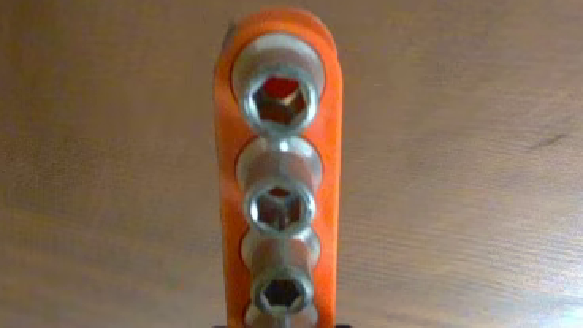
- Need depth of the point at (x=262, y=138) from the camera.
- 6.6 centimeters or so.
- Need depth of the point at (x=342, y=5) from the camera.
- 17.3 centimeters or so.
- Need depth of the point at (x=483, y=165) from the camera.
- 18.4 centimeters or so.
